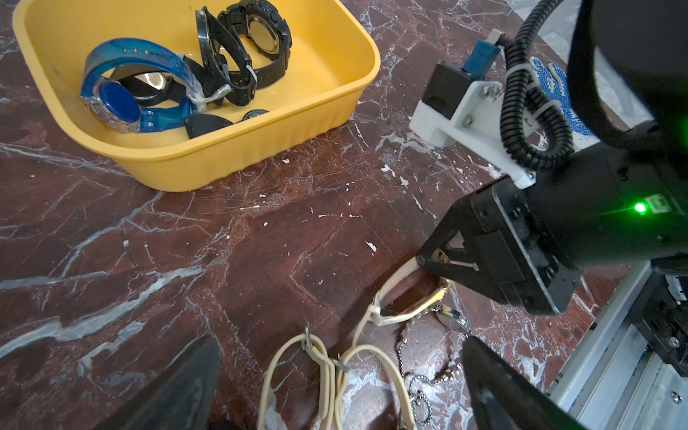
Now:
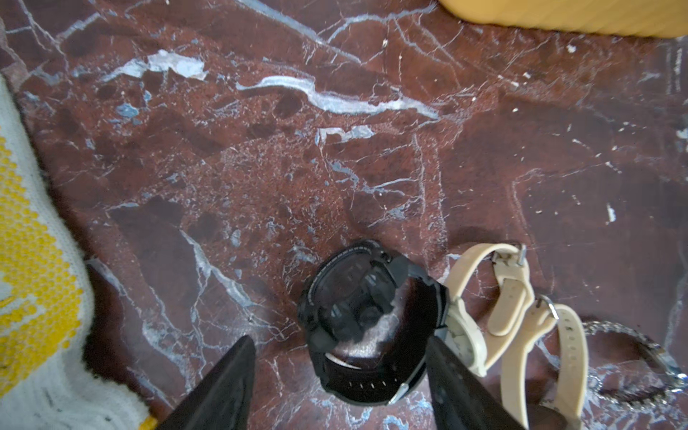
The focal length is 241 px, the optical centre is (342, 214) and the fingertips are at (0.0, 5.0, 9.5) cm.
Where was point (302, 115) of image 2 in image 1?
[53, 359]
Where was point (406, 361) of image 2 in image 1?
out of view
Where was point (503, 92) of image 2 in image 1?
[250, 217]
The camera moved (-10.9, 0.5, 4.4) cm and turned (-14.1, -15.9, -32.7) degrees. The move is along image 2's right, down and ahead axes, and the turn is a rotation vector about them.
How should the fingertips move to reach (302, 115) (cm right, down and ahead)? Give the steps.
In image 1: (53, 359)
Lens distortion: small
Without the rotation = (53, 359) rotated by (14.1, 15.9, 32.7) degrees = (173, 154)
Shift in x = 173 − 302 = -129 px
Pixels from centre = 173 − 342 = -169 px
Depth = (focal length × move right − pixels from centre × move ahead) / shift = (241 × (-10.9) − (-169) × 4.4) / (-129) = (-2626.9 − (-743.6)) / (-129) = -1883.3 / (-129) = 14.6 cm
Right of the camera ≈ -2.5 cm
Down from the camera ≈ -5.7 cm
Offset = (right, down, depth) − fingertips = (-2.5, -5.7, 14.6) − (0.0, 5.0, 9.5) = (-2.5, -10.7, 5.1) cm
Is that point where the fingertips would close? no
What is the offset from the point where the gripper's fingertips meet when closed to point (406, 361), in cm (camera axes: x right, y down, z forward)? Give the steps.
In image 1: out of view, so can't triangulate
Estimated depth ≈ 13.2 cm
Right of the camera ≈ 3.5 cm
Down from the camera ≈ 7.6 cm
Offset = (right, down, depth) − fingertips = (3.5, 7.6, 13.2) − (0.0, 5.0, 9.5) = (3.5, 2.6, 3.7) cm
Is that point where the fingertips would close? no
